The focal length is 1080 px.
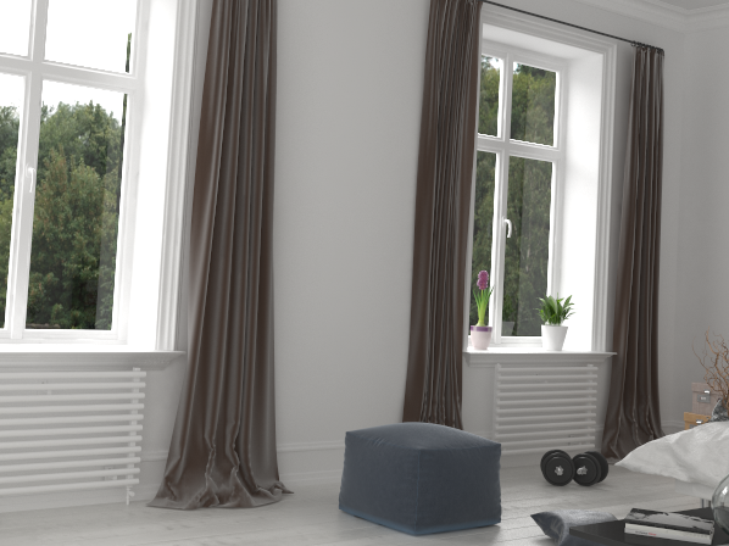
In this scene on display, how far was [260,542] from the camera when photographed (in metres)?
4.34

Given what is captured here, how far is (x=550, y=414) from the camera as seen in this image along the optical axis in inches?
260

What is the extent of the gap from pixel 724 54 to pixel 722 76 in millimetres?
148

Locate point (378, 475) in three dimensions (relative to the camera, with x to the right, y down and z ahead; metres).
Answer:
(0.06, 0.87, 4.71)

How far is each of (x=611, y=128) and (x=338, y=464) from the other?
9.66 feet

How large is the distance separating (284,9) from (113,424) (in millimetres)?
2210

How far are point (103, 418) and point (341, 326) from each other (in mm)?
1459

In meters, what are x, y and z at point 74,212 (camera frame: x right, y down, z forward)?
(-1.38, -0.29, 5.11)

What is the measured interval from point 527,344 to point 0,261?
3.54 metres

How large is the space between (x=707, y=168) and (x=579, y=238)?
106 cm

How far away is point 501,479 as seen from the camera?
20.0 ft

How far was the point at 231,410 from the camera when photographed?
5.10 meters

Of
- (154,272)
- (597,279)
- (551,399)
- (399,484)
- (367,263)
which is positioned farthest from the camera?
(597,279)

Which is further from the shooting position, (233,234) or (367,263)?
(367,263)

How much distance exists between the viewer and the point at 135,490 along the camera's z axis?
4956 millimetres

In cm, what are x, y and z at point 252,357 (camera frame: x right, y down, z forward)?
(-53, 40, 512)

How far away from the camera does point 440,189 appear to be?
605 centimetres

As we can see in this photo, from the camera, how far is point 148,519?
460 cm

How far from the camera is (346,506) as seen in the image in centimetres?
491

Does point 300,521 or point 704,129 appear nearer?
point 300,521

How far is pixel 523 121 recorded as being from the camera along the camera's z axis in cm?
707

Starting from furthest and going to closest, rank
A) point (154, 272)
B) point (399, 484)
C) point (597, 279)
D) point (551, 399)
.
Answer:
point (597, 279), point (551, 399), point (154, 272), point (399, 484)
